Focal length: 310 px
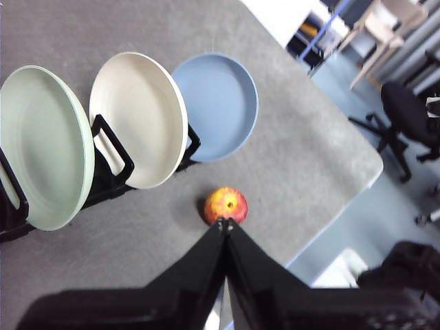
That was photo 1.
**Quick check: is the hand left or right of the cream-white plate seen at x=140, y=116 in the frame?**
Right.

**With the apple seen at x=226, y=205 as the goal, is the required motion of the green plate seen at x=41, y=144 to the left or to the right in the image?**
Right.

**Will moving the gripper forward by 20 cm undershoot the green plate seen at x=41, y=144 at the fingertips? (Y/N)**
Y.

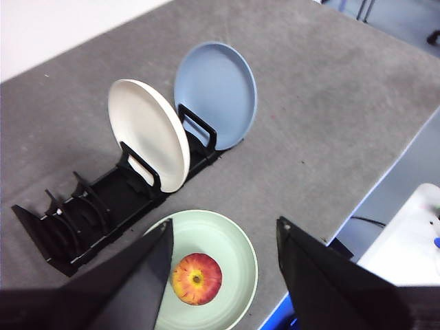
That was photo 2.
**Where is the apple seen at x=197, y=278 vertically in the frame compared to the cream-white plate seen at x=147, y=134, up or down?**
Down.

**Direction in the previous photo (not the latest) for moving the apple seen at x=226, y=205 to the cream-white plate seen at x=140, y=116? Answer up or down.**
Up.

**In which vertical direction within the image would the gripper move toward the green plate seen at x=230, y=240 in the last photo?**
Down.

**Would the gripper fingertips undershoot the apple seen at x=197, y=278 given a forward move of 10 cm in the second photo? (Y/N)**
Y.

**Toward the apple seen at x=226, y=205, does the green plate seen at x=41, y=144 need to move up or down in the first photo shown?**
Down.

